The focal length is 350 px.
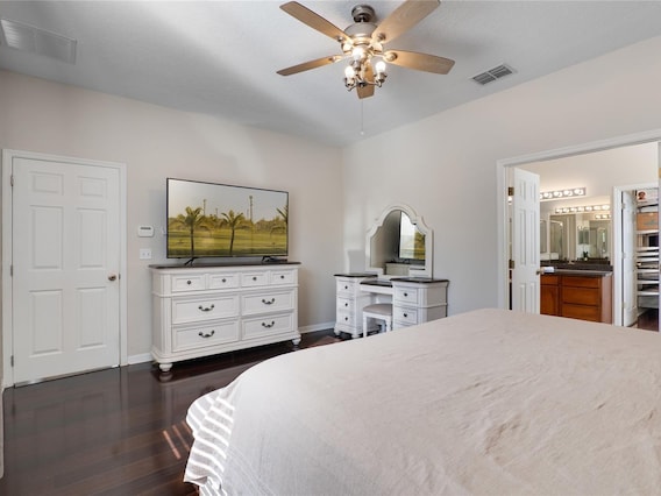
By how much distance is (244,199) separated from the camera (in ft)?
13.7

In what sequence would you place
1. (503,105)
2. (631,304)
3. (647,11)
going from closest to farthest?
(647,11), (503,105), (631,304)

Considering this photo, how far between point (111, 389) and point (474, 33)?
12.9 feet

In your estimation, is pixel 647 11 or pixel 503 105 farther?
pixel 503 105

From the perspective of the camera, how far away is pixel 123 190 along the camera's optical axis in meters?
3.58

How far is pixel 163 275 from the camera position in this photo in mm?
3374

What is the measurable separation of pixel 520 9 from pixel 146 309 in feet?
13.5

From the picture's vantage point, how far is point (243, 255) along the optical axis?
415cm

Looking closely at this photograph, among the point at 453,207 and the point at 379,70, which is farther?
the point at 453,207

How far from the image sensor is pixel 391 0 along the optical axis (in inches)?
82.4

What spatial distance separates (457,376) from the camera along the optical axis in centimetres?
116

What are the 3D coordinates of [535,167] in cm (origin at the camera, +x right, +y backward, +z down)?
(329, -544, -129)

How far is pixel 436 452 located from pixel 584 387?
2.16 ft

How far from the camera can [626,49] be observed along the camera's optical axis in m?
2.54

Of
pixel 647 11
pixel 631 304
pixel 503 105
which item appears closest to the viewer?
pixel 647 11

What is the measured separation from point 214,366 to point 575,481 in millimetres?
3350

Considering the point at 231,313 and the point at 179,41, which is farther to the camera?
the point at 231,313

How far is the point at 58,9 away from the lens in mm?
2294

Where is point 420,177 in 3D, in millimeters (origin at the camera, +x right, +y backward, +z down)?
(1088, -4130, -843)

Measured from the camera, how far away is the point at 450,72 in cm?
296

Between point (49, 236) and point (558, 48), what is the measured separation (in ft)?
14.9

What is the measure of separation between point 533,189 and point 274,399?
3.83 m

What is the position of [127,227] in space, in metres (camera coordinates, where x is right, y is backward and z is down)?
(-2.05, -3.61, -0.21)
